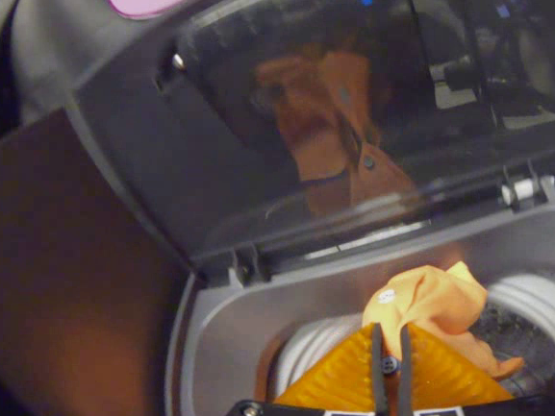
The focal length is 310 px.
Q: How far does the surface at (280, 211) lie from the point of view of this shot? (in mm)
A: 245 millimetres
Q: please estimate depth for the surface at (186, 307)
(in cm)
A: 25.8 centimetres
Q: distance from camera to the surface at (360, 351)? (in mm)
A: 114 millimetres
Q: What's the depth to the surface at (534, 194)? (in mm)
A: 164 millimetres
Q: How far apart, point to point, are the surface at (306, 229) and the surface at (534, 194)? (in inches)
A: 6.8 inches
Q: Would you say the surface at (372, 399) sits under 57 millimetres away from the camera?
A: No
